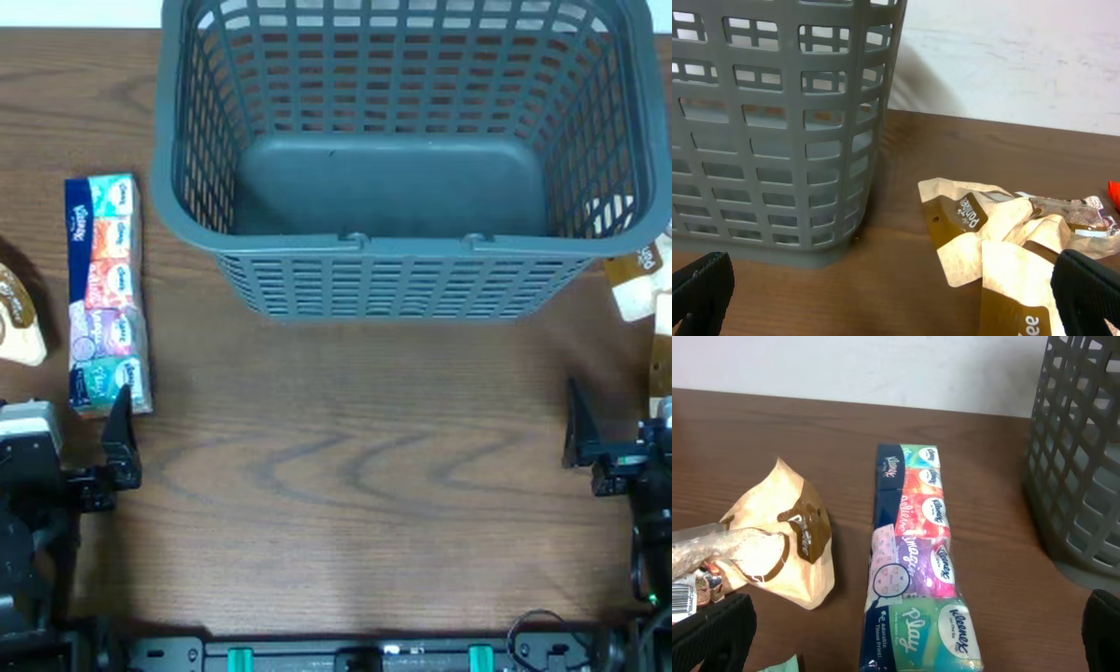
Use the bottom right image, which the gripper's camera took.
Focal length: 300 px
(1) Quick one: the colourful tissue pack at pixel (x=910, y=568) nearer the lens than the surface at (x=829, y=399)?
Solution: Yes.
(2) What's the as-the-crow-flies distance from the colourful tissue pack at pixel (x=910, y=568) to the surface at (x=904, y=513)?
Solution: 6.0 centimeters.
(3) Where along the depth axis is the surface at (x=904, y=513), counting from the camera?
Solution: 26.4 centimeters.
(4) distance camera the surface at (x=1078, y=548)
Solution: 26.7 centimeters.
